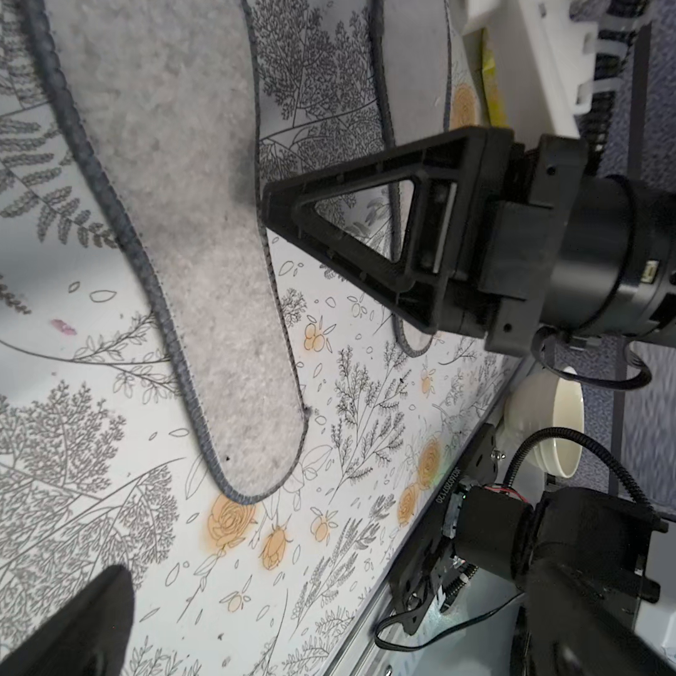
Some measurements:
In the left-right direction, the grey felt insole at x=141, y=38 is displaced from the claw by 6.3 cm to the left.
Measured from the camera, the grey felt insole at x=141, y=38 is 14.5 cm away.
